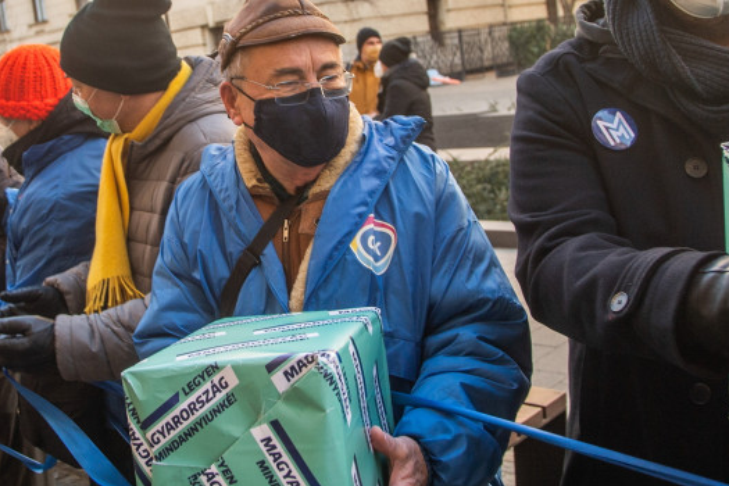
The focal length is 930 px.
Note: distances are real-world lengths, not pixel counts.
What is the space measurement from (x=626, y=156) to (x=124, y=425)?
188 cm

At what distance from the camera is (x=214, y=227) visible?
2.08 meters

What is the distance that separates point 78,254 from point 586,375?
1741 mm

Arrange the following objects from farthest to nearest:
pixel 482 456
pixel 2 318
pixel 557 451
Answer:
pixel 557 451
pixel 2 318
pixel 482 456

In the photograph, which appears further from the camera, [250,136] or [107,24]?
[107,24]

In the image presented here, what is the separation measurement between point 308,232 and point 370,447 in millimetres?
585

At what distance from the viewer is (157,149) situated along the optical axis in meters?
2.76

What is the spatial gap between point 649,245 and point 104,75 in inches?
68.4

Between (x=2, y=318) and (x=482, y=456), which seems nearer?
(x=482, y=456)

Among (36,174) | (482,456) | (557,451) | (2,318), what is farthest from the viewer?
(557,451)

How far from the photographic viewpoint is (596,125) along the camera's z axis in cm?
169

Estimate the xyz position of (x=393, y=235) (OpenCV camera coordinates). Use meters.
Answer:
(0.06, -0.02, 1.98)

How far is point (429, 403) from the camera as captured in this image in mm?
1811

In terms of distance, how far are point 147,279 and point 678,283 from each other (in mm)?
1734

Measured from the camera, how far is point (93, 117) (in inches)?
113

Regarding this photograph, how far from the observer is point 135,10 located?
280 centimetres

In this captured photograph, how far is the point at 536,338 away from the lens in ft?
20.6

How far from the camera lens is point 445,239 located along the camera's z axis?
6.68 ft

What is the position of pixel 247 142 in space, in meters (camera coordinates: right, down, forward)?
(-0.27, -0.23, 2.12)

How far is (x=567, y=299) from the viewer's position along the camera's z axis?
61.3 inches

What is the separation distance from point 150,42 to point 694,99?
1691mm

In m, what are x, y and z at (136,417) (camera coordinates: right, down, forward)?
(-0.40, 0.30, 1.61)

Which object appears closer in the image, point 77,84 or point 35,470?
point 77,84
